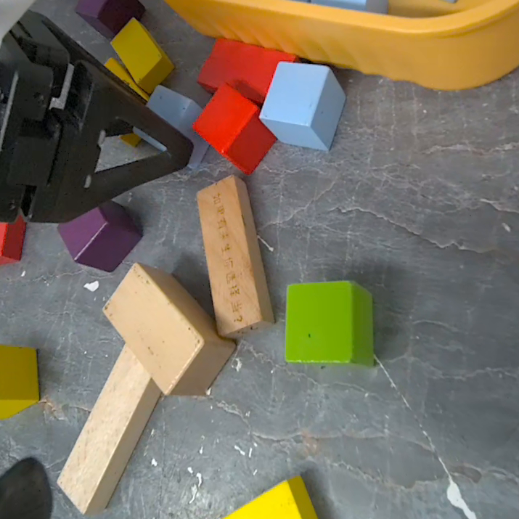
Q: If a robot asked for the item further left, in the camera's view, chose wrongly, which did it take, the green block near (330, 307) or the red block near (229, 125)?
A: the green block
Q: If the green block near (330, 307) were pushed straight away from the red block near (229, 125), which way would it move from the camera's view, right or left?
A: right
